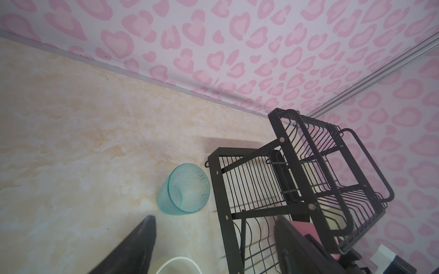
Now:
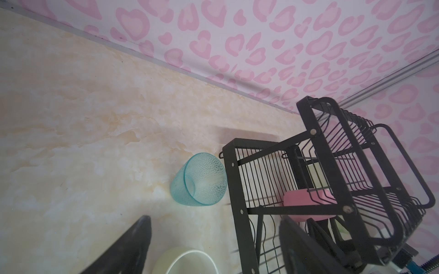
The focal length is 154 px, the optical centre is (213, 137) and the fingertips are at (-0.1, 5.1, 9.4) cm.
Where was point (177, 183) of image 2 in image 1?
[162, 194]
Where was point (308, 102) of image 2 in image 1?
[277, 113]
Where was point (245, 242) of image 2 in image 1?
[231, 247]
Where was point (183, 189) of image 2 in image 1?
[168, 200]
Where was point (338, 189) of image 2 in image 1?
[304, 190]
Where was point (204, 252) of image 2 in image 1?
[190, 259]
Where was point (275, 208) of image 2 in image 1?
[257, 211]
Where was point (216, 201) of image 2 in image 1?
[199, 209]
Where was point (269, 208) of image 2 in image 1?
[251, 211]
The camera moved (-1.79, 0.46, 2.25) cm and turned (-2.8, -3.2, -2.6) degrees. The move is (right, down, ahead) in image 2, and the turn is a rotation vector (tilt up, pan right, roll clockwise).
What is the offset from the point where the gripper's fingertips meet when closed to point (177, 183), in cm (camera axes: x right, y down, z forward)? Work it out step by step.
Match in image 1: (162, 194)
Lens distortion: small
Corrected for the turn = (162, 194) rotated by (2.8, 3.2, 2.6) degrees = (170, 183)
Disparity in x = 170 - 177 = -7 px, too small to triangulate
Depth by eye ≈ 26.3 cm
Right of the camera ≈ -6.2 cm
Down from the camera ≈ 7.5 cm
From the fingertips = (right, down, depth) - fingertips = (-6.2, 7.5, 26.3) - (-0.1, 5.1, 9.4) = (-6.1, 2.4, 16.9) cm
Is that point where the fingertips would close? no
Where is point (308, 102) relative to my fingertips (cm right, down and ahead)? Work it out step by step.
Match in image 1: (277, 113)
Lens distortion: small
Corrected for the turn = (277, 113) rotated by (2.8, 3.2, 2.6) degrees = (289, 108)
Disparity in x = 289 - 308 = -19 px
Pixels from centre = 289 - 213 = 76 px
Depth = (focal length · move right - pixels from centre · move ahead) / disparity = (154 · (-1.79) - 76 · 2.25) / (-19) = (-275.66 - 171) / (-19) = -446.66 / (-19) = 23.5 cm
Right of the camera ≈ 14.6 cm
Down from the camera ≈ -5.0 cm
From the fingertips = (right, down, depth) - fingertips = (14.6, -5.0, 23.5) - (-0.1, 5.1, 9.4) = (14.7, -10.1, 14.1) cm
Is that point where the fingertips would close? no
